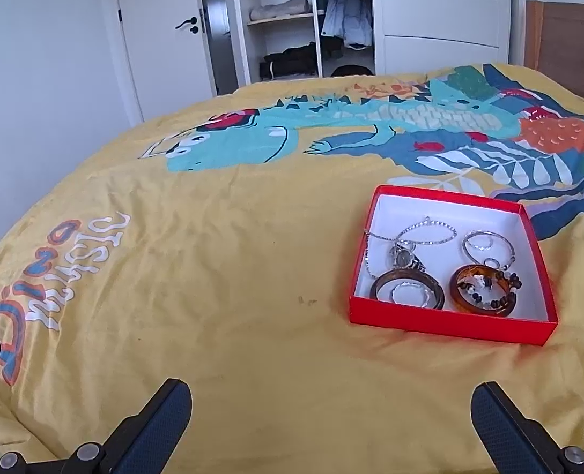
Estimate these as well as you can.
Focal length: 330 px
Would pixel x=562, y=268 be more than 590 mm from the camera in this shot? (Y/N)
N
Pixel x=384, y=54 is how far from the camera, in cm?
About 145.6 cm
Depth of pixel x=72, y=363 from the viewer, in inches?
About 11.9 in
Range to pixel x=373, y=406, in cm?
About 22.5 cm
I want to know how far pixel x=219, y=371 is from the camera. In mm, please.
About 276 mm
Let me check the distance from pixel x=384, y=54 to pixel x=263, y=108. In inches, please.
About 35.1 in
